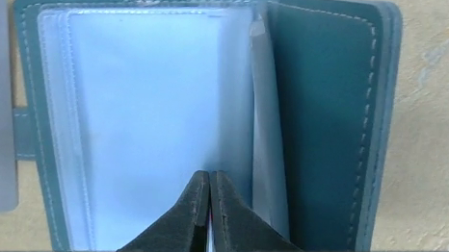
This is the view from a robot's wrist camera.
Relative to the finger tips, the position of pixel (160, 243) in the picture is lower.
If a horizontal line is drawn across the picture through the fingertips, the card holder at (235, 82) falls above it.
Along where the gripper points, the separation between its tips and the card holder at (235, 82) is 2.3 cm.
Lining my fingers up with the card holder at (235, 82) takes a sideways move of 0.9 cm right.
